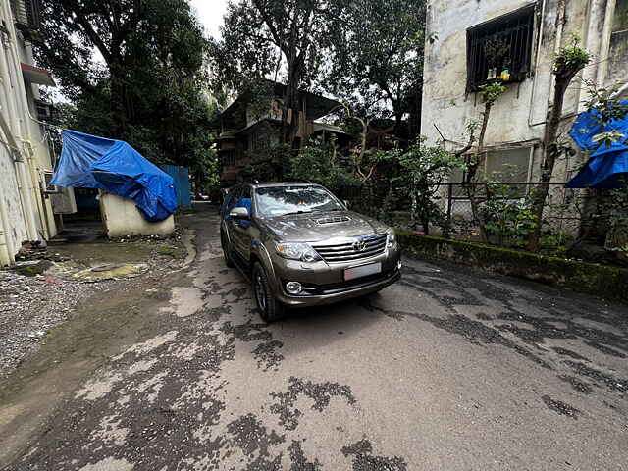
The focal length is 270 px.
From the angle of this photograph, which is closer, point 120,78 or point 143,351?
point 143,351

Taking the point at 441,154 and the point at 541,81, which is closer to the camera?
the point at 441,154

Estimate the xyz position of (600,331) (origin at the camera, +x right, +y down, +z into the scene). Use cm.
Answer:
(317, 106, 297)

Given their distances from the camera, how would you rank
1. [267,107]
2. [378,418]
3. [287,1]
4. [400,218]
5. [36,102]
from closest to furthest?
[378,418] → [400,218] → [36,102] → [287,1] → [267,107]

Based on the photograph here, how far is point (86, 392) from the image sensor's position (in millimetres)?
2229

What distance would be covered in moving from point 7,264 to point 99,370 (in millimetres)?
4009

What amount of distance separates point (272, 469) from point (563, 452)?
1.75m

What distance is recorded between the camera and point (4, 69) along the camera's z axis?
18.3 feet

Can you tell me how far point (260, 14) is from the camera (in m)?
11.3

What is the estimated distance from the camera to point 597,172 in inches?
169

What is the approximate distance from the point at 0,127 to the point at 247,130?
15532 mm

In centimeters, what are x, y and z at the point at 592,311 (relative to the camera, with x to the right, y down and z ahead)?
(354, 97, 341)

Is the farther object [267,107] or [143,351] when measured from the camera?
[267,107]

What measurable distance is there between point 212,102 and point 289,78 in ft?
31.5

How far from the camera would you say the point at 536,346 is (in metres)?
2.68

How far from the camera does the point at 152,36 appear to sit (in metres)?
11.5

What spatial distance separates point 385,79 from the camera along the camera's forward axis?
42.2ft

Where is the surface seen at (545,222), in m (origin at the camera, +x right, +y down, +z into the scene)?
(3.91, -0.22, 4.54)

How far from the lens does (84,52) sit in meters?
12.0

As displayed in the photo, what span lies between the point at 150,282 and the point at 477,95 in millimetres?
9109

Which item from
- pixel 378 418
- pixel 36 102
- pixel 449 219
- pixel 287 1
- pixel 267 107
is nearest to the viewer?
pixel 378 418

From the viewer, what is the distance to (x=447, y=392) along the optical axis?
2111 millimetres

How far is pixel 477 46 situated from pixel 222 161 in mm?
21621
